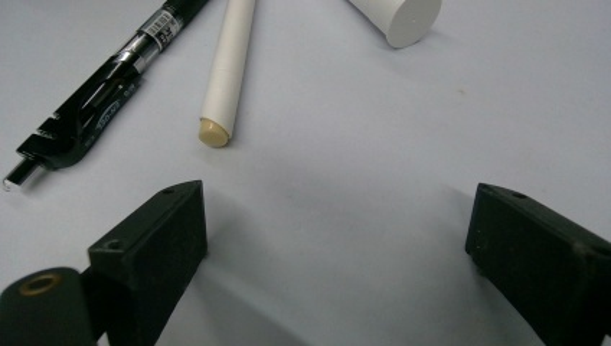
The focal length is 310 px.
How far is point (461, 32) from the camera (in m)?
0.15
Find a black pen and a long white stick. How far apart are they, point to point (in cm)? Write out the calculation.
Black pen: at (101, 101), depth ≈ 11.9 cm
Long white stick: at (229, 68), depth ≈ 12.3 cm
Offset in the image plane ≈ 5.0 cm
Depth offset = 12.3 - 11.9 = 0.4 cm
Straight-line distance = √(offset in the image plane² + depth offset²) = √(5.0² + 0.4²) = 5.0 cm
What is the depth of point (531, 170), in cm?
11.4
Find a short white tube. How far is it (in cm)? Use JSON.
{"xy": [399, 16], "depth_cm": 12.7}
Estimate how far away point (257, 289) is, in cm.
9.4
